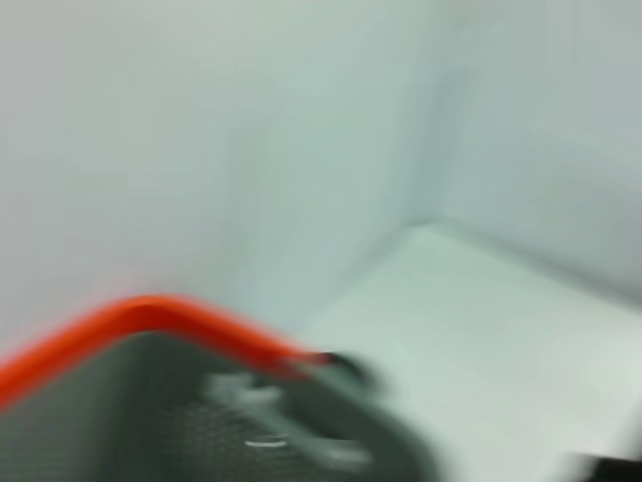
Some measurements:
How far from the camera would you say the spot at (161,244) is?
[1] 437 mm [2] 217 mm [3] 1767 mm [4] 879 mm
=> 1
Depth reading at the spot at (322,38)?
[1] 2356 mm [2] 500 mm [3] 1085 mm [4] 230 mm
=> 2
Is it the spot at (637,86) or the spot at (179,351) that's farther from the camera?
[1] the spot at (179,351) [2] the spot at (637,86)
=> 2
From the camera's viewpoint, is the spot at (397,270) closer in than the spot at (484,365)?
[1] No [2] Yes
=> 1
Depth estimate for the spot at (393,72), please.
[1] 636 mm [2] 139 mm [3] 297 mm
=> 1
